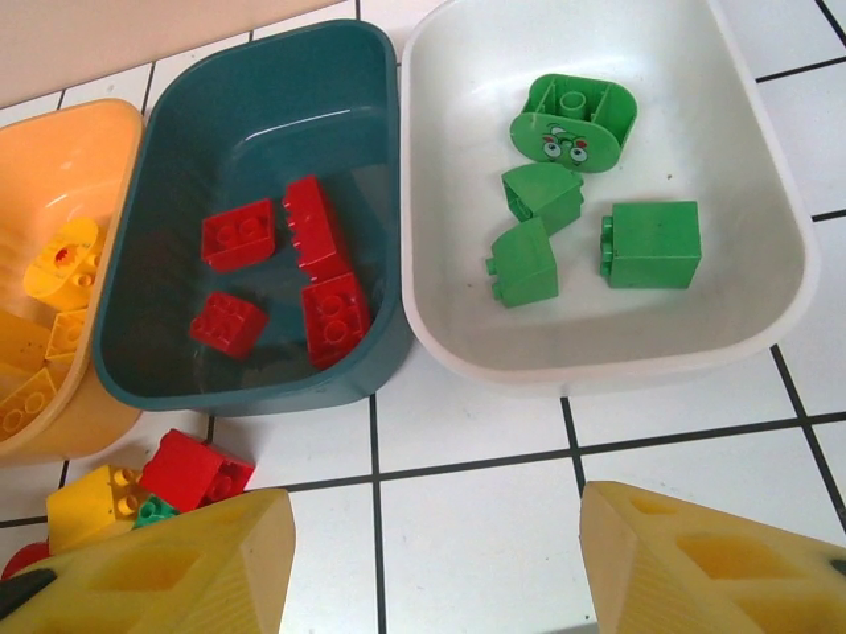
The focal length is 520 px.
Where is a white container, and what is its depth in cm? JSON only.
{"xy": [703, 145], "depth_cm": 27.5}
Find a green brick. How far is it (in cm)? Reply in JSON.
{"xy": [651, 243], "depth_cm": 24.5}
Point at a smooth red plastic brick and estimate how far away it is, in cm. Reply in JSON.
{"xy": [239, 237], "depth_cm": 33.2}
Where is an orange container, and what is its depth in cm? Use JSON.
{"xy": [66, 159], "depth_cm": 39.0}
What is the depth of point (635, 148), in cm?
30.5
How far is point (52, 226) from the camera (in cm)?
40.9
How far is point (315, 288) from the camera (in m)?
0.295
